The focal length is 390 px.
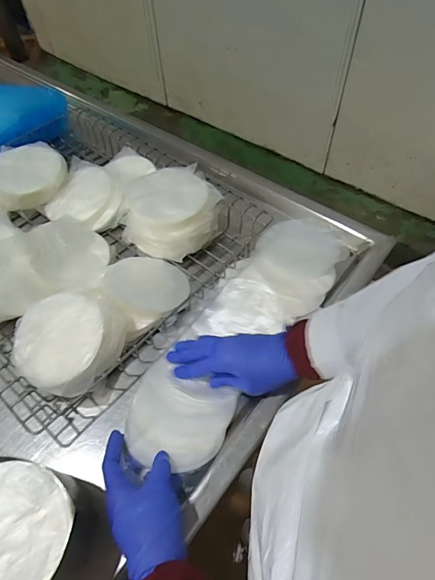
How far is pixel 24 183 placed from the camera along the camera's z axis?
68.0 cm

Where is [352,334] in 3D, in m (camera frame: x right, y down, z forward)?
(0.140, 0.046, 0.410)

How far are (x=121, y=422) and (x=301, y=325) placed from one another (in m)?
0.26

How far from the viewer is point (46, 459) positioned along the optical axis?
47.6cm

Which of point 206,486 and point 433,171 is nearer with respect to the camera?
point 206,486

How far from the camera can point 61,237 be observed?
0.63 metres

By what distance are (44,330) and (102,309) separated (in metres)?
0.08

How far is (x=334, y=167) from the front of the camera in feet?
5.35

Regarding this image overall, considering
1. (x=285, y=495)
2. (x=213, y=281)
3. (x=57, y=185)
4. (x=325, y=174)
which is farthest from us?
(x=325, y=174)

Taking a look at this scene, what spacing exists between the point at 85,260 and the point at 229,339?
0.27 meters

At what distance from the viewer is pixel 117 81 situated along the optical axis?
7.988 ft

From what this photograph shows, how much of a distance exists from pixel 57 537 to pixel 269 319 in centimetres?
35.2

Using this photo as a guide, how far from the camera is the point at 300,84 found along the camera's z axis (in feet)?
4.83

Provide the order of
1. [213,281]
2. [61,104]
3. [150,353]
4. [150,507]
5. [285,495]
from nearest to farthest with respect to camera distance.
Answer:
[285,495] < [150,507] < [150,353] < [213,281] < [61,104]

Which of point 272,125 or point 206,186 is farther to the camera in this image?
point 272,125

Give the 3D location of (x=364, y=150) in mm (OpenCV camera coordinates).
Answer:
(551, -524, 1476)

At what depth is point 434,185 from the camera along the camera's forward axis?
1.40 meters

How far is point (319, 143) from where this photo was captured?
5.294 ft

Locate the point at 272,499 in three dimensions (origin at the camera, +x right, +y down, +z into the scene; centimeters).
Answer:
(3.5, 13.5, 25.4)

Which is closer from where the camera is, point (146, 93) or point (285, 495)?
point (285, 495)

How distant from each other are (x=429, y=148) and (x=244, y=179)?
2.968 feet

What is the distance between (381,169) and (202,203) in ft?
3.72

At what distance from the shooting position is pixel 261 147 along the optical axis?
1.85 metres
